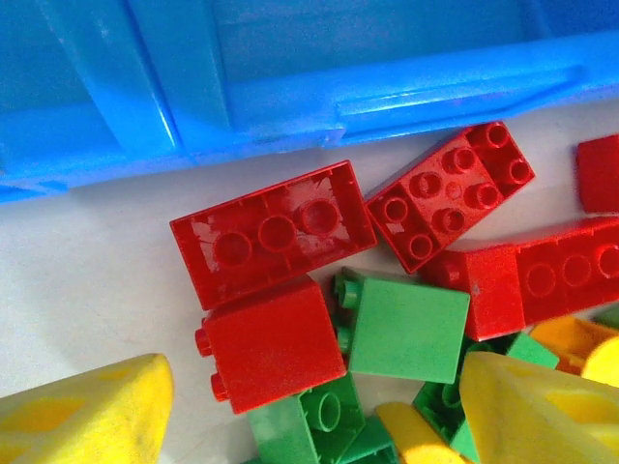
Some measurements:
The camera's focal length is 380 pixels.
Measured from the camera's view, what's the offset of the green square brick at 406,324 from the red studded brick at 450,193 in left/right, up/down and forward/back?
Left: 19 mm, down: 45 mm, back: 13 mm.

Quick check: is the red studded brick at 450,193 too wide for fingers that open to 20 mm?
Yes.

